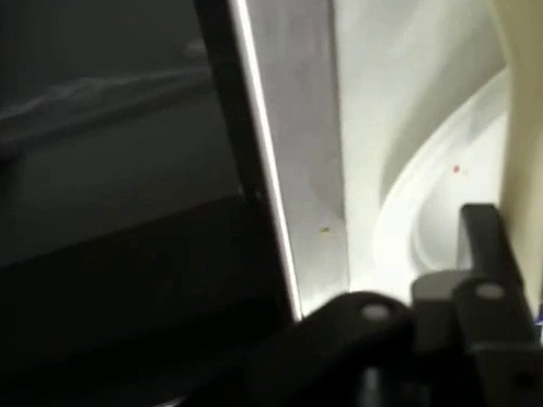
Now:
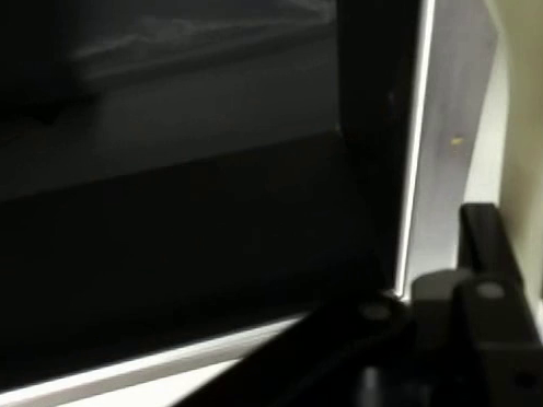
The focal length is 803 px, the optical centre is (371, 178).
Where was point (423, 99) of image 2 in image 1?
[280, 205]
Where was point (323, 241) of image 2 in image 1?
[228, 311]
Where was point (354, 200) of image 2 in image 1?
[257, 266]
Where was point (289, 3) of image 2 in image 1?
[197, 52]
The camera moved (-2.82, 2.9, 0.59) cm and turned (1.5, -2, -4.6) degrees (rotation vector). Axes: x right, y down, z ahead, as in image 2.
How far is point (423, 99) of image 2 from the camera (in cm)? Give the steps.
Same point in image 1: (280, 205)
Lens distortion: small
Without the rotation = (280, 205) rotated by (-1.5, 2, 4.6) degrees = (305, 220)
Parallax in y = 220 - 99 = 121 px
Pixels from centre = 220 - 178 = 42 px
Depth = (focal length · move down - pixels from centre · move ahead) / parallax = (803 · 2.9 - 42 · 0.59) / 121 = (2328.7 - 24.78) / 121 = 2303.92 / 121 = 19.0 cm
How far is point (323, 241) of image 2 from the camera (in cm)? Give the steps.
Same point in image 1: (228, 311)
Lens distortion: small
Without the rotation = (228, 311) rotated by (-1.5, 2, 4.6) degrees = (245, 321)
Parallax in y = 321 - 241 = 80 px
Pixels from centre = 321 - 178 = 143 px
Depth = (focal length · move down - pixels from centre · move ahead) / parallax = (803 · 2.9 - 143 · 0.59) / 80 = (2328.7 - 84.37) / 80 = 2244.33 / 80 = 28.1 cm
